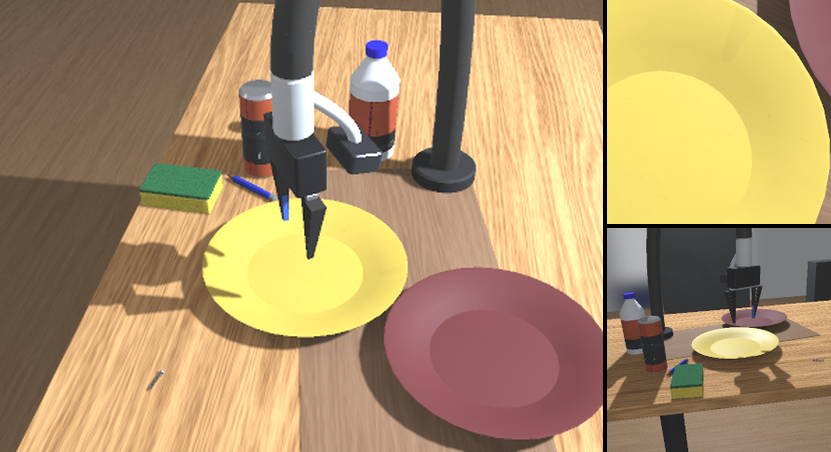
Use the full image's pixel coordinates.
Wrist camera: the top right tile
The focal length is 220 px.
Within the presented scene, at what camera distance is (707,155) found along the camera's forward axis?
0.173m

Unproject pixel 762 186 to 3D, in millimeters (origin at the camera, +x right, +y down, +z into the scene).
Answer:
(35, 61, 172)

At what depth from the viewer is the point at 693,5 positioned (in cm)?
15.9

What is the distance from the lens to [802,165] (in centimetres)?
16.5

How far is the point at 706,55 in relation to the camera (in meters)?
0.169

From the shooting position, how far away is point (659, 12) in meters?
0.160

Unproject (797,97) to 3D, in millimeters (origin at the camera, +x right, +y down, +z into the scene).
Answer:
(56, -8, 164)

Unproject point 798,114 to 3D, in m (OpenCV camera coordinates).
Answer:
(0.057, 0.004, 0.165)

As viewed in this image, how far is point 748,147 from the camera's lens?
175 millimetres

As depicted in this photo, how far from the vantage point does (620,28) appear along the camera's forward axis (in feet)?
0.525

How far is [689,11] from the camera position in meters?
0.160

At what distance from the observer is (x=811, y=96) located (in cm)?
16.1
